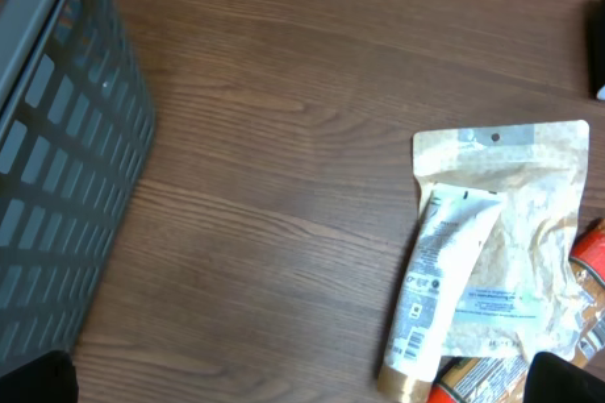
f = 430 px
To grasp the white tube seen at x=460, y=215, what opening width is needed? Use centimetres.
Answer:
about 5.0 cm
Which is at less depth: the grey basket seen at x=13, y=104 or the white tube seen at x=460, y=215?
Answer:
the grey basket
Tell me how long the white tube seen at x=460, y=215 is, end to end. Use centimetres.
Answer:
about 21.2 cm
